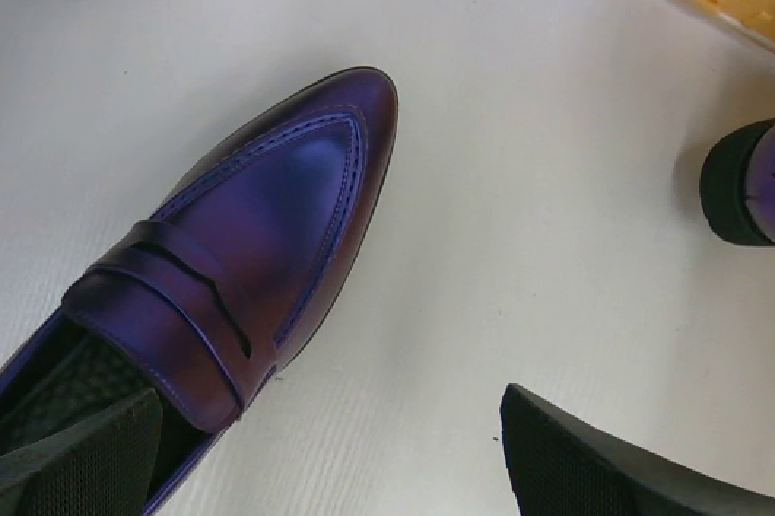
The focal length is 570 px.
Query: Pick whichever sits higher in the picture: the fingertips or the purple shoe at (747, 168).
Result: The purple shoe at (747, 168).
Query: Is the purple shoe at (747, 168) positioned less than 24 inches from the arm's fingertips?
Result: Yes.
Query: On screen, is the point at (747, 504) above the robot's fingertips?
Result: No.
